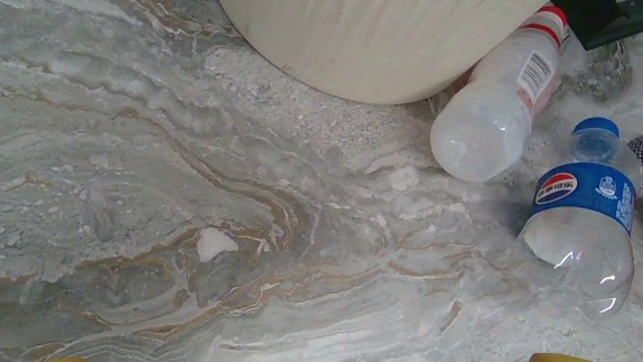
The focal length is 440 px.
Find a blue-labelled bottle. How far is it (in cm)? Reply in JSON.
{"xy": [570, 254], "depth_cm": 25.5}
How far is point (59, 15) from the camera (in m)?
0.26
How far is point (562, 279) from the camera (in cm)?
26.2
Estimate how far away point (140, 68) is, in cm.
26.2
